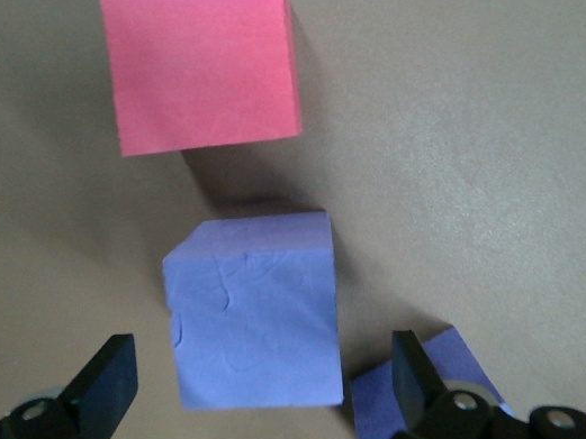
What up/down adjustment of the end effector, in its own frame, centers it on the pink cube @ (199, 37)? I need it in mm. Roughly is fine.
Up by 107 millimeters.
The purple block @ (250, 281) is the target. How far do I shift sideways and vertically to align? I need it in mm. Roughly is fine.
Left by 4 millimeters, then up by 27 millimeters.
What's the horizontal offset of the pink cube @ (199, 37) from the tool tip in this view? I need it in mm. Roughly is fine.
Left by 19 millimeters.
